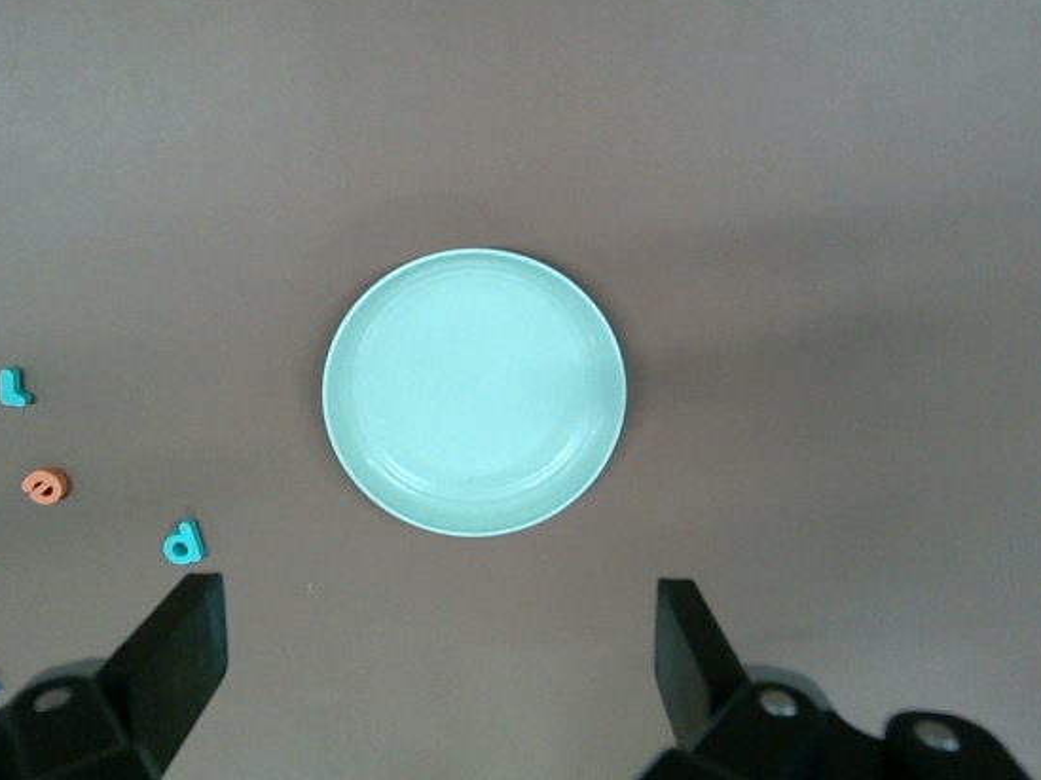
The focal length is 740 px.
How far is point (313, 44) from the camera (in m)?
0.448
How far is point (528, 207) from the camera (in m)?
0.476
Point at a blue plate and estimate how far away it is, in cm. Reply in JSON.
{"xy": [476, 372], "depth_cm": 49.7}
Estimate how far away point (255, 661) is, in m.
0.554
